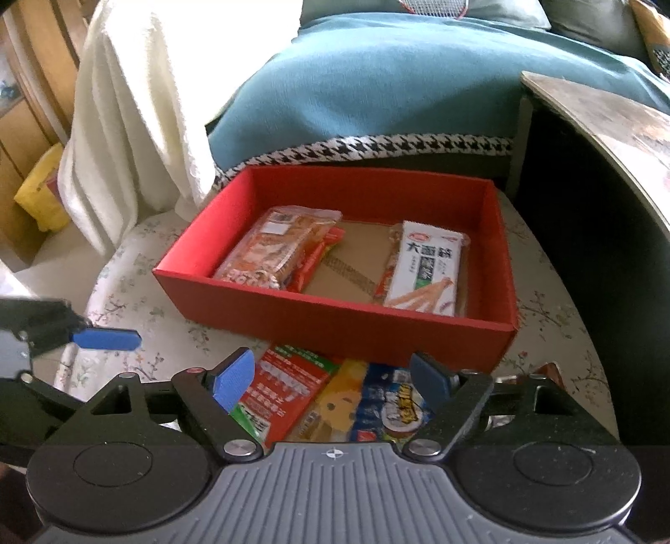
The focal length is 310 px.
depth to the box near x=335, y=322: 21 centimetres.
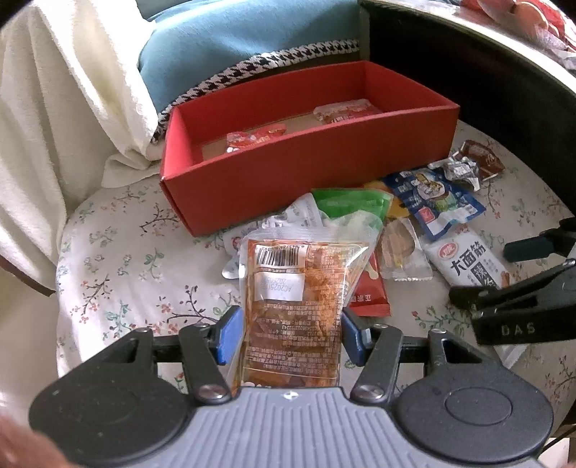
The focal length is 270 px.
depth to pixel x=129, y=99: 22 centimetres.
